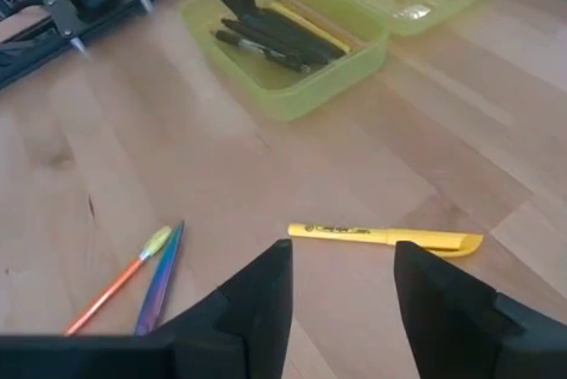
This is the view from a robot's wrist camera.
How far sideways must you move the gripper to be aligned with the yellow-green supply box at column 372, row 7? I need it in inches. Answer in JSON. Count left as positive. -> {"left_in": -2.1}
What's the forward offset of the yellow-green supply box at column 372, row 7 from the fingertips along the tool axis? I need it in inches. Answer in JSON. -> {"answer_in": 13.6}
